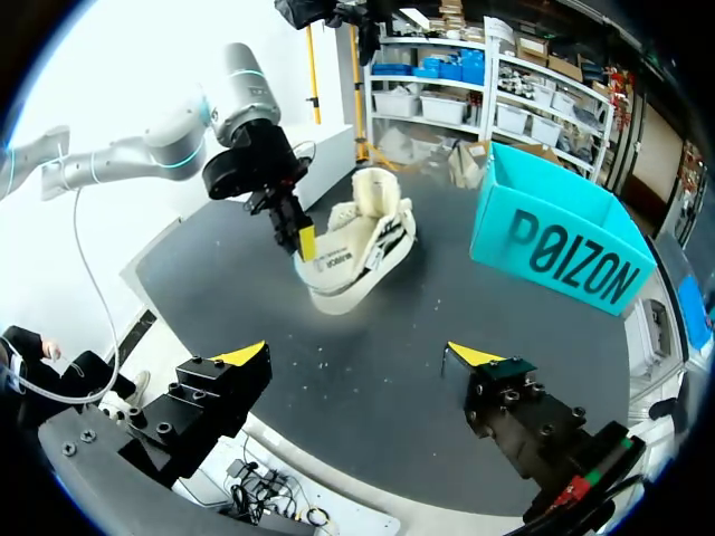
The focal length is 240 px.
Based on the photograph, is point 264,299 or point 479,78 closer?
point 264,299

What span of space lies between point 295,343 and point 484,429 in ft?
0.933

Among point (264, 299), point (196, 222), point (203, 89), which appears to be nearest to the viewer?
point (203, 89)

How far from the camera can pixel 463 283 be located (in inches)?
14.29

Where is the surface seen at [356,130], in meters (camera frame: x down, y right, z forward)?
(-1.343, -0.002, 2.085)

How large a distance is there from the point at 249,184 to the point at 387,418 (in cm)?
31.2

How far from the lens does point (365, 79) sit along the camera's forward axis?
5.991 ft

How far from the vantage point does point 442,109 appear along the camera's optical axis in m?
1.684

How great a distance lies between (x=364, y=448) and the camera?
20.6 centimetres

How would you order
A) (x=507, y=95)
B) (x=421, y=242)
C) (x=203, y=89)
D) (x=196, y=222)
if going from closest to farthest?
(x=203, y=89), (x=421, y=242), (x=196, y=222), (x=507, y=95)

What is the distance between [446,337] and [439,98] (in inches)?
84.38

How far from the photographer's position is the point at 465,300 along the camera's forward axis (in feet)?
1.108

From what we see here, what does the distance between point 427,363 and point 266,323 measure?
0.237 meters

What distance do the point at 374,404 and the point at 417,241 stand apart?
303 mm

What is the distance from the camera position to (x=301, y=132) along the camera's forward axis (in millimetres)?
677

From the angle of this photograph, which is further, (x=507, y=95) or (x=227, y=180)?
(x=507, y=95)

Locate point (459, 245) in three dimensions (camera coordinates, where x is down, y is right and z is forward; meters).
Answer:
(-0.038, 0.199, 0.427)

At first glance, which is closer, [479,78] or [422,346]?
[422,346]

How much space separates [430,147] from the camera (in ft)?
6.758

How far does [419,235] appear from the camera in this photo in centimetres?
45.5

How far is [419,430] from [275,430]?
0.561ft

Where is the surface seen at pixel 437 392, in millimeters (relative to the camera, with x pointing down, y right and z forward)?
(157, 98, 246)

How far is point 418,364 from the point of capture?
27.5 centimetres
